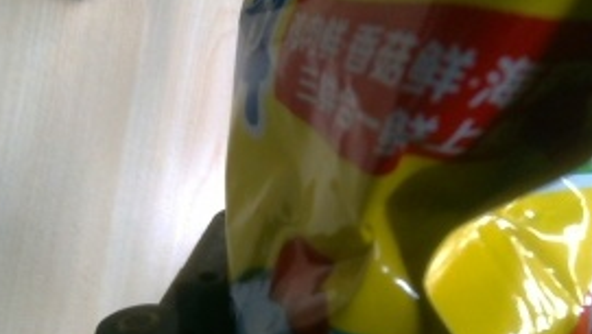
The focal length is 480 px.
Q: Say the depth of pixel (x=49, y=273). Use cm. Tell me briefly.
A: Its depth is about 18.3 cm.
Q: Please tell me the depth of pixel (x=16, y=291) as seen from the camera. Use cm. Tell me briefly.
A: I'd say 17.1 cm.
Q: Given pixel (x=20, y=293) and pixel (x=212, y=311), return the one closer to the camera. Tell me briefly.
A: Pixel (x=212, y=311) is nearer the lens.
